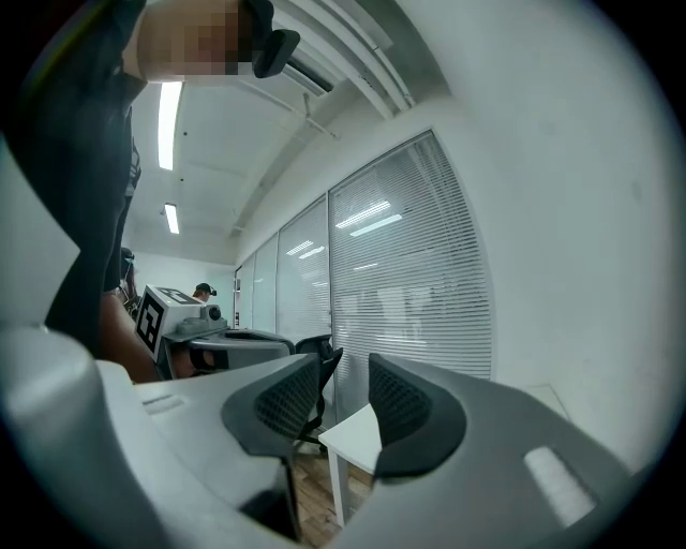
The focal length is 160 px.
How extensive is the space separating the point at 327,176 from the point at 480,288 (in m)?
1.81

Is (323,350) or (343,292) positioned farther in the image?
(343,292)

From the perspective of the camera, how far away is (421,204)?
3.199ft

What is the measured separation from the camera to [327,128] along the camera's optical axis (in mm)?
1918

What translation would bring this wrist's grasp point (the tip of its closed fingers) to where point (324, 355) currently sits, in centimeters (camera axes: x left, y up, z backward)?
(12.4, -50.8, -92.1)

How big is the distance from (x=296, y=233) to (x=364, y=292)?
1.29m

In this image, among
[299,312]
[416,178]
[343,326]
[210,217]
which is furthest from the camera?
[210,217]

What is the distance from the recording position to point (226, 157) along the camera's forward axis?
6.563 feet

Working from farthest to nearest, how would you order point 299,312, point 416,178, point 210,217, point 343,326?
point 210,217
point 299,312
point 343,326
point 416,178

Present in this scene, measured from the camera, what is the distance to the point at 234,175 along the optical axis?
2.38 meters

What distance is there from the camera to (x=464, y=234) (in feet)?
2.57

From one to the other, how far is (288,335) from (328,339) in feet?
3.21

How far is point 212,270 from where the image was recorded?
3736mm

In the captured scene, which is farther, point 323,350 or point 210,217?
point 210,217

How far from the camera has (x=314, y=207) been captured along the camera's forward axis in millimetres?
1810

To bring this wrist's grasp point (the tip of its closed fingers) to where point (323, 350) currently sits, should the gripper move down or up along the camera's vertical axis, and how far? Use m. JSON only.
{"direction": "down", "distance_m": 0.474}

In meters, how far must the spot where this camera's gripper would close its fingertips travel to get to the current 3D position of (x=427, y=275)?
0.95

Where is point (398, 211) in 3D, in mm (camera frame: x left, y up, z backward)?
(-391, 437, -1089)

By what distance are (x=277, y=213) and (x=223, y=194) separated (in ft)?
5.03

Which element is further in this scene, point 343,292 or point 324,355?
point 343,292

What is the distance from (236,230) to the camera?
397.4 centimetres

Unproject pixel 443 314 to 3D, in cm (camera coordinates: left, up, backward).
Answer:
(-56.4, -23.7, -81.9)

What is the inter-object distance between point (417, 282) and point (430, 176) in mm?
737

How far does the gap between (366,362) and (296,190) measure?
7.630 feet

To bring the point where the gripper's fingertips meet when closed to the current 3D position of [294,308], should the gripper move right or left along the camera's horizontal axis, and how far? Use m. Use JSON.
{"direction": "left", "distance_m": 0.568}

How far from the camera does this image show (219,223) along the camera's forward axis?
11.565 feet

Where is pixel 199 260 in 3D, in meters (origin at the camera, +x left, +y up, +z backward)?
(3.856, 0.344, -3.515)
